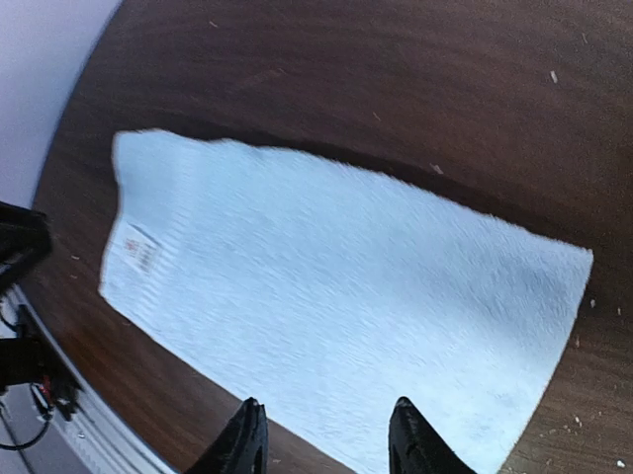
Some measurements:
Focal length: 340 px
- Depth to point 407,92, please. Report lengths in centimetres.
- 20.1 centimetres
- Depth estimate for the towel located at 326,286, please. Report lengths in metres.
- 0.200 metres
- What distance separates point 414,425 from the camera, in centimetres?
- 7.3 centimetres
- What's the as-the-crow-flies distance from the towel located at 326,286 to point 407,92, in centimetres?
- 13.5 centimetres
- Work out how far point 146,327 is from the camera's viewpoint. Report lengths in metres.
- 0.250 metres
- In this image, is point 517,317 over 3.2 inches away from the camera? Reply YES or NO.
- YES
